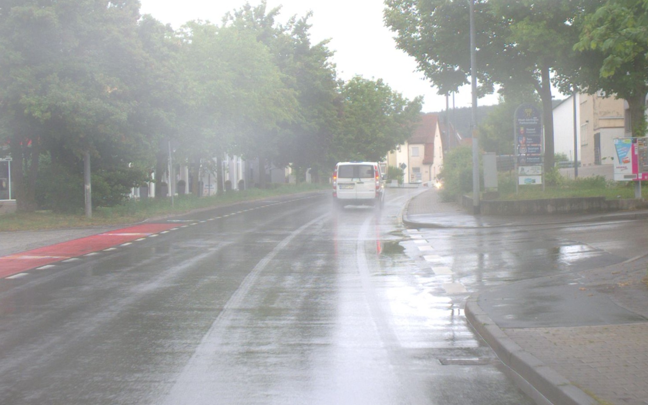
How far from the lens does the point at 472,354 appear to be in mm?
12812

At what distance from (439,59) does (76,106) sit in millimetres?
10555

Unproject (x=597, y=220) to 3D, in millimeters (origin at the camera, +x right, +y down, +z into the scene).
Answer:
(6207, 411, 34757)

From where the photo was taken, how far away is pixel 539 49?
144 ft

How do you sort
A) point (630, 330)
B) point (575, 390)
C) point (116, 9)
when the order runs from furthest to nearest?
point (116, 9), point (630, 330), point (575, 390)

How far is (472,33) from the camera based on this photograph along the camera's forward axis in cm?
4295

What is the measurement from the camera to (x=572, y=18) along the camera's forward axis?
4207 cm

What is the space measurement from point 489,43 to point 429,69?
10.8 feet

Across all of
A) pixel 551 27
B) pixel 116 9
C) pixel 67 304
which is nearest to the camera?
pixel 551 27

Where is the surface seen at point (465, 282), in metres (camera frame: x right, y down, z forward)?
(1.86, 1.04, 20.06)

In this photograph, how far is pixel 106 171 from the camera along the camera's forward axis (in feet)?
149

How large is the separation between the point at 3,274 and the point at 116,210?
23.1 metres

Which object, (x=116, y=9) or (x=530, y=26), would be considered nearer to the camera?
(x=530, y=26)

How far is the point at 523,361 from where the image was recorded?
1175 cm

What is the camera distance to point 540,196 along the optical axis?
3965 centimetres

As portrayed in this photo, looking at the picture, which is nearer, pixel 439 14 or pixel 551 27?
pixel 551 27

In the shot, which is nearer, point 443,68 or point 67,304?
point 67,304

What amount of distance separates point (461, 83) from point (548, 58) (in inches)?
119

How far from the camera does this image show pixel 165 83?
44285 mm

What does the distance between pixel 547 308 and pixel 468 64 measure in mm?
29621

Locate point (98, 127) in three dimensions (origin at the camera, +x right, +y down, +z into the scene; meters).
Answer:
(-6.03, -1.99, 40.75)

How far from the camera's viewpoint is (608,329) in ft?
44.3

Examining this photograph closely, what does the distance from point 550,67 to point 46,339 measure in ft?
49.9
